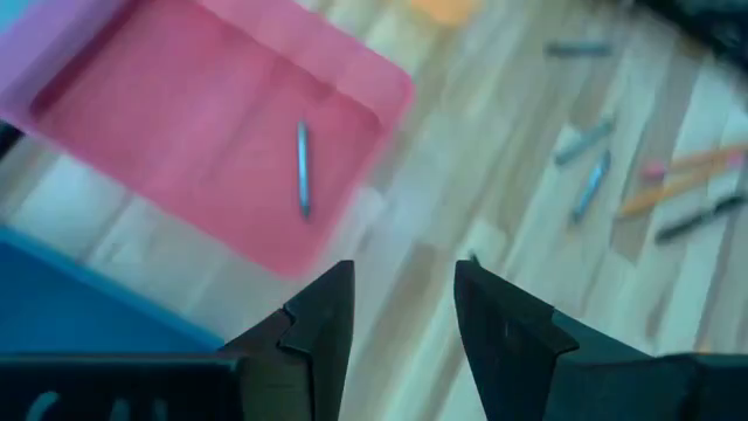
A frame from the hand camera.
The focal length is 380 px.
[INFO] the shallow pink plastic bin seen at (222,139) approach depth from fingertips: 23.2 centimetres
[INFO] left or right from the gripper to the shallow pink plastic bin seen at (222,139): left
